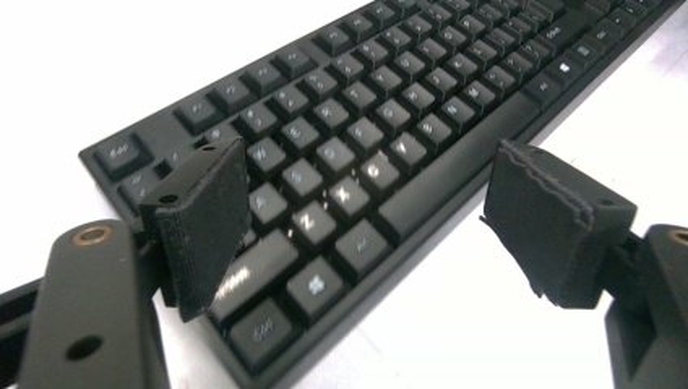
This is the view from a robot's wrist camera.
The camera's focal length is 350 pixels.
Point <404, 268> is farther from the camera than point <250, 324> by 3.2 cm.
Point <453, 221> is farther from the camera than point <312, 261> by 2.5 cm.
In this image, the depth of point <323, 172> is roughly 15.8 cm.
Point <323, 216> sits 14.3 cm from the camera.
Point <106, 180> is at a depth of 14.8 cm.
